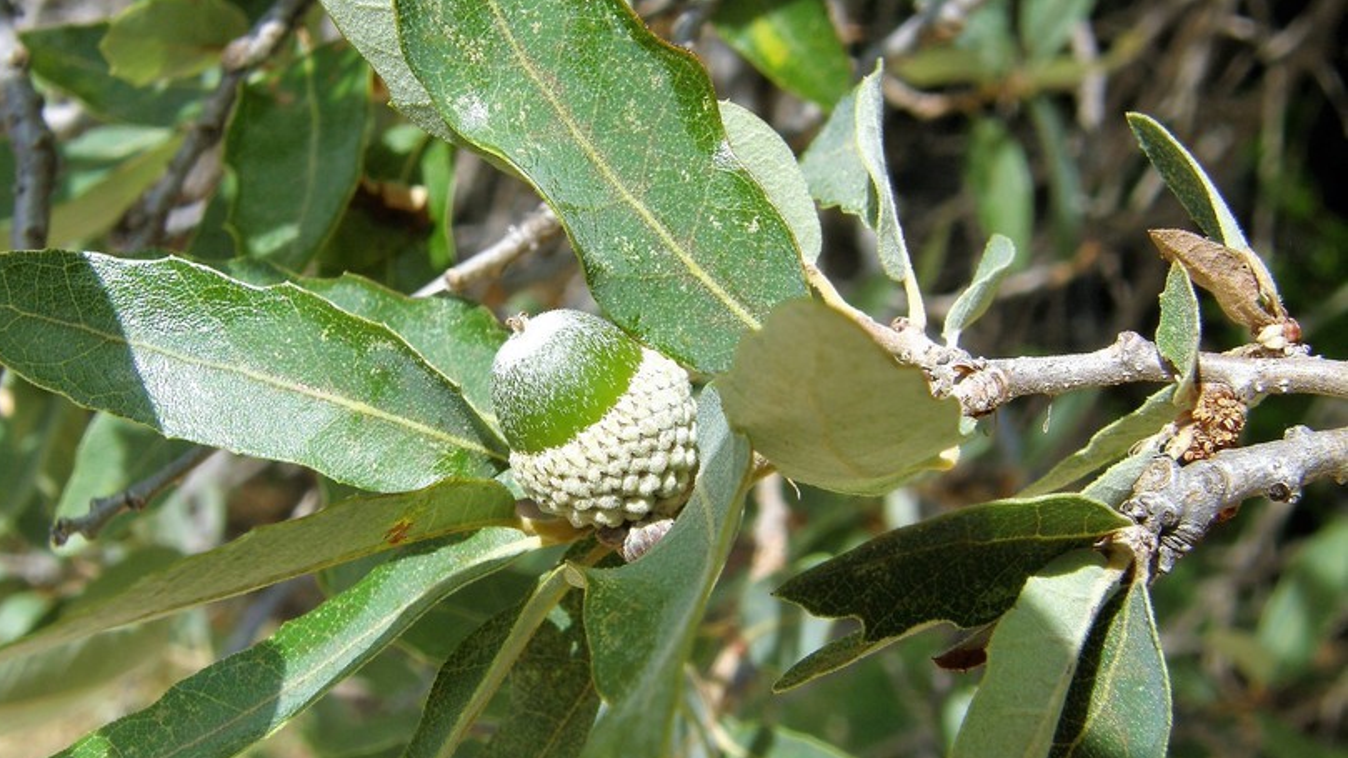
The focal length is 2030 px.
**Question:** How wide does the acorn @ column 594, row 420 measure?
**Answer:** 1.5cm

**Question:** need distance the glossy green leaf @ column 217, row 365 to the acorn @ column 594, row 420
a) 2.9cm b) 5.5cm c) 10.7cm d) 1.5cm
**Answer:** a) 2.9cm

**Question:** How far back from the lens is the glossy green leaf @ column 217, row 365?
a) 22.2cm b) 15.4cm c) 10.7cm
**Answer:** b) 15.4cm

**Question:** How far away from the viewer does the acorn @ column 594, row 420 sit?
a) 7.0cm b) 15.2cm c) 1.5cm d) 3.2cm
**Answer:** b) 15.2cm

